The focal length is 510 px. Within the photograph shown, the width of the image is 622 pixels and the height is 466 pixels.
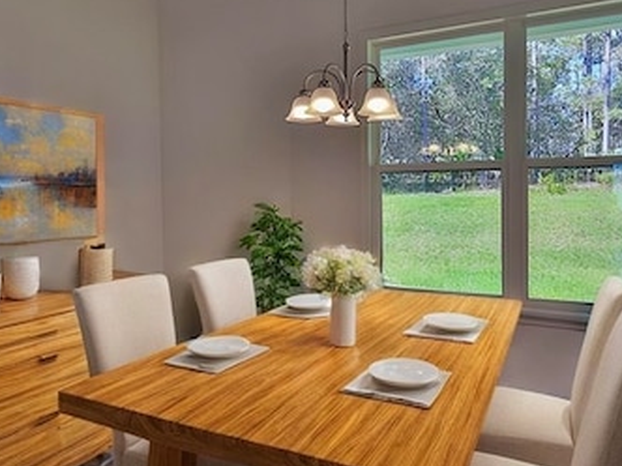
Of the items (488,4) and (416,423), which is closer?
(416,423)

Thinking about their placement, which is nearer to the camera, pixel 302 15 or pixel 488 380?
pixel 488 380

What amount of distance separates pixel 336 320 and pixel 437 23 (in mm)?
1996

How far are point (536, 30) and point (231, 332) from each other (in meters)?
2.31

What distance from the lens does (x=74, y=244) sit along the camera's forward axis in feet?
9.41

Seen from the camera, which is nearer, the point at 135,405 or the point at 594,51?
the point at 135,405

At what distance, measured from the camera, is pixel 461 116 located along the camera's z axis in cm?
303

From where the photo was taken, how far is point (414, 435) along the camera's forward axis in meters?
1.18

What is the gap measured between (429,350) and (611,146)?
5.64ft

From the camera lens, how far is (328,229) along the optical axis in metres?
3.36

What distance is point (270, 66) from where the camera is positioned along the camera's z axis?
3.41 m

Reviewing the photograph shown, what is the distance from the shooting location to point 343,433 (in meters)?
1.19

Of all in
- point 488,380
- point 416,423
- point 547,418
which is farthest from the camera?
point 547,418

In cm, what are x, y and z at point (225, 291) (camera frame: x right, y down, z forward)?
(-42, 28, 250)

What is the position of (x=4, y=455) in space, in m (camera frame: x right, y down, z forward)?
(-1.25, 0.90, 2.10)

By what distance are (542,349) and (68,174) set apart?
277cm

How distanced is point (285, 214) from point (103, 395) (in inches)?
86.1

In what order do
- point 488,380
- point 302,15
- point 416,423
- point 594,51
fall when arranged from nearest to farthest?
point 416,423
point 488,380
point 594,51
point 302,15

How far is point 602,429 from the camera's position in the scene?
1163 millimetres

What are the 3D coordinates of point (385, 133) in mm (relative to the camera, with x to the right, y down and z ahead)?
(467, -641, 3246)

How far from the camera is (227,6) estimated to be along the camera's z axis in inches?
136

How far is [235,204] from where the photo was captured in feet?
11.4

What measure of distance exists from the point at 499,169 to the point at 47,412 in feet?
8.57
